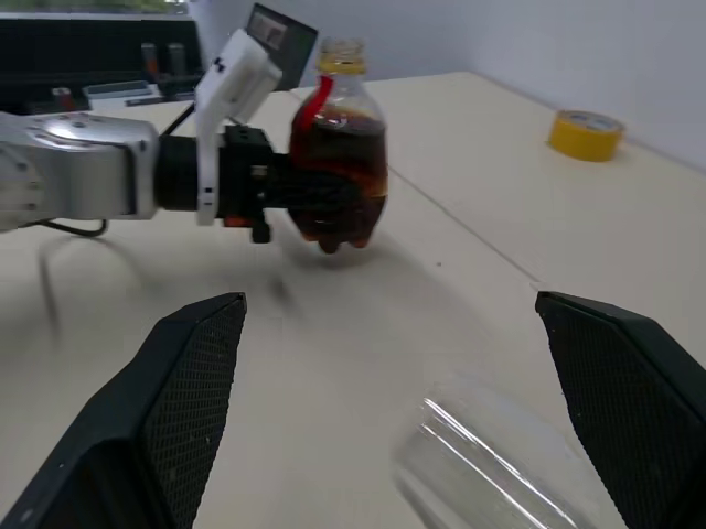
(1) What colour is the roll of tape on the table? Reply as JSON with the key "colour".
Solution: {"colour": "yellow"}
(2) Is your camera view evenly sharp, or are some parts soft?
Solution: Somewhat soft and blurry in places
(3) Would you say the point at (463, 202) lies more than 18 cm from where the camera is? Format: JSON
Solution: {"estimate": true}
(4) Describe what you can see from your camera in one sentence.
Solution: A robot arm with a black gripper holds a bottle of dark liquid above a pale table, with a roll of tape further back and a clear, transparent object lying between the dark gripper fingers in the foreground.
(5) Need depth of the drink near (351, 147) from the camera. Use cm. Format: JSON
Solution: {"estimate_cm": 29.9}
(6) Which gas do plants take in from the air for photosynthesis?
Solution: Carbon dioxide
